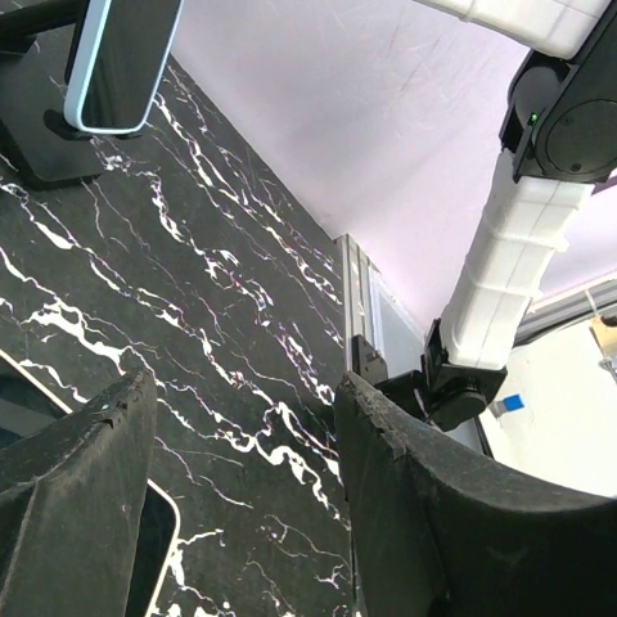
the stand located at column 3, row 71 from gripper fingertips (mm)	324
the phone located at column 124, row 32 left/right of gripper	left
the phone located at column 124, row 32 distance along gripper axis (mm)	238
